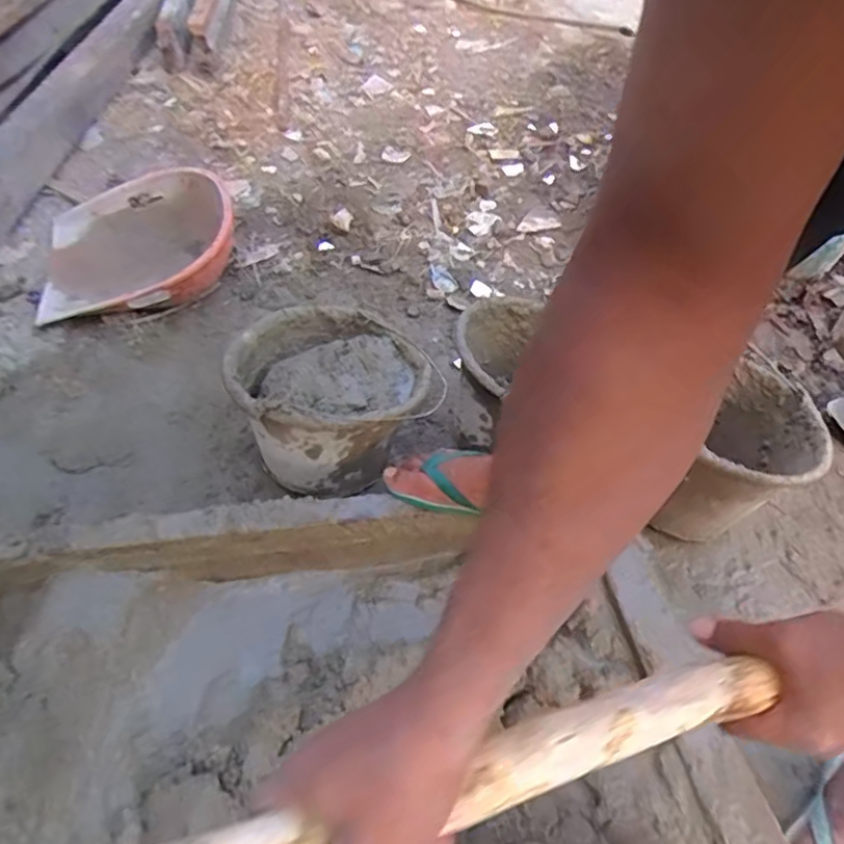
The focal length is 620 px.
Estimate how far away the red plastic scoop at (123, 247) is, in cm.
131.4
